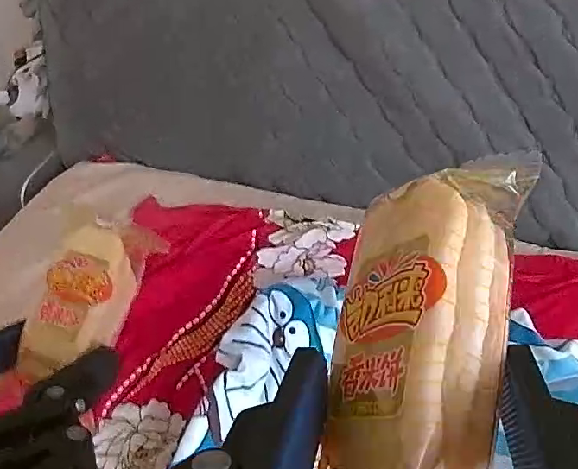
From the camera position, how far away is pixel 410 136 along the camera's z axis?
1.978ft

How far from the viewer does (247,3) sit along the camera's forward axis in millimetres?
574

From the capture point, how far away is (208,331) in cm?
51.6

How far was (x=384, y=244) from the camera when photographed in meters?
0.123

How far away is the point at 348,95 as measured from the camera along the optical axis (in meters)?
0.599

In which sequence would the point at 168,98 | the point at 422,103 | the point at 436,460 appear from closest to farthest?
the point at 436,460, the point at 422,103, the point at 168,98

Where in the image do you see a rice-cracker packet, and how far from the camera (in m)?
(421, 355), 0.102 m

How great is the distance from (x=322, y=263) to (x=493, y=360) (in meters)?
0.462

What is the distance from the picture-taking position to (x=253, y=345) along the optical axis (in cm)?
45.0

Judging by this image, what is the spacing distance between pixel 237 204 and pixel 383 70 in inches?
9.77

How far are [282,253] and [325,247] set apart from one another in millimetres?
48

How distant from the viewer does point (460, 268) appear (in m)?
0.110

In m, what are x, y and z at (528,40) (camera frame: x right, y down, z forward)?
(0.248, -0.211, 0.499)

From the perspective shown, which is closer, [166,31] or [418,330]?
[418,330]

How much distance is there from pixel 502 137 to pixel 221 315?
36.8 cm

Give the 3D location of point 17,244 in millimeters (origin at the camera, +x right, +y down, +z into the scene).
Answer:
(-373, 16, 656)

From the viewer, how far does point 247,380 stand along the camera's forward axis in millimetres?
430

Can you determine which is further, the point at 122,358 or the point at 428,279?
the point at 122,358
